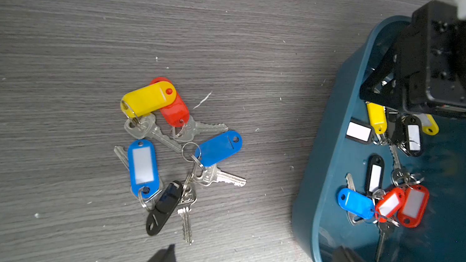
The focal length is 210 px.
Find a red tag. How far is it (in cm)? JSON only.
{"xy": [410, 215], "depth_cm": 23.9}
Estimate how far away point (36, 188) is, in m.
0.169
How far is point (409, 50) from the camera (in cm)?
14.8
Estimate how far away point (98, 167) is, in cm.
18.1
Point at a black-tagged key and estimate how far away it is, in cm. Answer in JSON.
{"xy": [167, 204], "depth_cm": 17.9}
